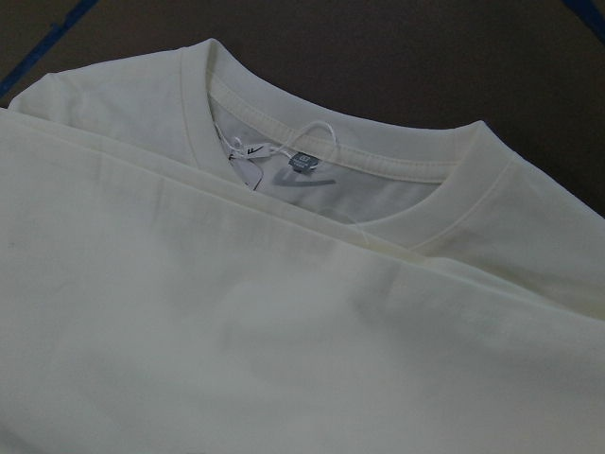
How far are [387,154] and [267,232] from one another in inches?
3.28

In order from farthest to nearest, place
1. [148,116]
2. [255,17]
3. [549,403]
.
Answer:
[148,116], [255,17], [549,403]

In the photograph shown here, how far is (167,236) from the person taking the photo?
28.6 cm

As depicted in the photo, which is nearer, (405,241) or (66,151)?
(405,241)

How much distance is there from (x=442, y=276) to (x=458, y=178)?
0.172 ft

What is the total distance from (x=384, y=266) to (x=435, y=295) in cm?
3.0

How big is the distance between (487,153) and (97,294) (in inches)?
10.64

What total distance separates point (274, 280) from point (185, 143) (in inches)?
4.15

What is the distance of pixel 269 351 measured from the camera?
266 millimetres

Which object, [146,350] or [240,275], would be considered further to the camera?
[146,350]

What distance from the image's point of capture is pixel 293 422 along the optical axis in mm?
263

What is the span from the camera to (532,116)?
0.220 meters

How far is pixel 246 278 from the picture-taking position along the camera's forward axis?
0.892 feet

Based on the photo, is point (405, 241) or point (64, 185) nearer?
point (405, 241)

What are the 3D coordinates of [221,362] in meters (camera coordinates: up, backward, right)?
(-0.087, -0.278, -0.052)

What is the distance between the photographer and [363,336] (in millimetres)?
245

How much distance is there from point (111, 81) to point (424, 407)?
0.935 ft

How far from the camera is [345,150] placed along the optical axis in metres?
0.249

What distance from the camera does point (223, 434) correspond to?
277 millimetres

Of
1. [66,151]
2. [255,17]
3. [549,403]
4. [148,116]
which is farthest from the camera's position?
[66,151]

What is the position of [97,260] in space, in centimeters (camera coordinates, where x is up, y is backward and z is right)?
(-2.5, -31.0, -14.6)

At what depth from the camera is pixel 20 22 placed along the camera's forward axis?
1.059 ft

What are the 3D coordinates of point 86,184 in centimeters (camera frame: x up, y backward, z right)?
(2.9, -30.9, -15.4)
